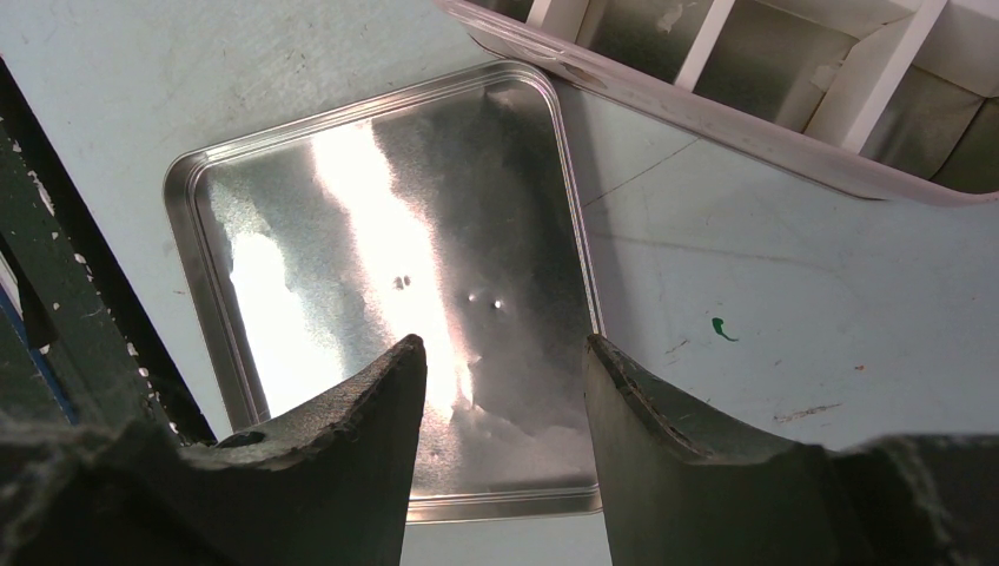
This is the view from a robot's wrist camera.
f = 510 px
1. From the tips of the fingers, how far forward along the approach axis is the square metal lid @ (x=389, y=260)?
6.9cm
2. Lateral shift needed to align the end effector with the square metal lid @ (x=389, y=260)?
5.0cm left
